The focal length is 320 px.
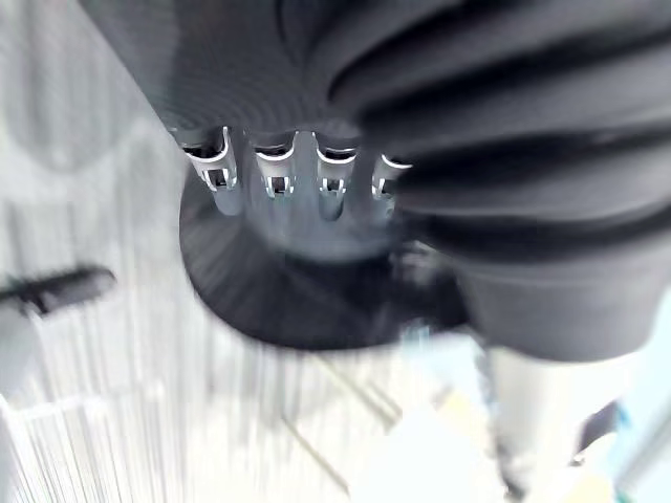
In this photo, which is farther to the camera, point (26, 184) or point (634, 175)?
point (26, 184)

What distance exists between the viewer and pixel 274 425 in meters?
1.07

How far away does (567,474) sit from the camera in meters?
0.21

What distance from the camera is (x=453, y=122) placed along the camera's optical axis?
6.1cm

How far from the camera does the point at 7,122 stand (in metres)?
0.43

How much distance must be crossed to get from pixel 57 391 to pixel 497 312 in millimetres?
795

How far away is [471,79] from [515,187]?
3.2 centimetres

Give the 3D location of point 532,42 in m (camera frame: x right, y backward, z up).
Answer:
(0.027, -0.046, 0.032)

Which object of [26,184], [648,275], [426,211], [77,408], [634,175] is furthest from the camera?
[77,408]

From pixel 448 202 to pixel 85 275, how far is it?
26.59 inches

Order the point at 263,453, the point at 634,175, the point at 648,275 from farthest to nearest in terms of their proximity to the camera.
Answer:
1. the point at 263,453
2. the point at 648,275
3. the point at 634,175

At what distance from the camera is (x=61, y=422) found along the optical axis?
2.067 feet

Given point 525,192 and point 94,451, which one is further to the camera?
point 94,451

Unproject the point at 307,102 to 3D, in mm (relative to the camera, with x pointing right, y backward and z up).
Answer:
(-8, -74, 37)

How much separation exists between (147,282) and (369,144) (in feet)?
2.26

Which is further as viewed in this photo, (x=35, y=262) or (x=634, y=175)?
(x=35, y=262)

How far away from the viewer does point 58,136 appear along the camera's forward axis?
47.6 cm

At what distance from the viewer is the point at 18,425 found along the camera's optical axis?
0.58 metres

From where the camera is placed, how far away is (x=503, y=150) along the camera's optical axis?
7.1cm

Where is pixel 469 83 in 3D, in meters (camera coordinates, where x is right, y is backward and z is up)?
(0.021, -0.054, 0.030)

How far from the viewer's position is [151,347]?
2.266 feet

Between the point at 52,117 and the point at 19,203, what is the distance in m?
0.14

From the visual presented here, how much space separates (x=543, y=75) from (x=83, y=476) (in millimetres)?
1027
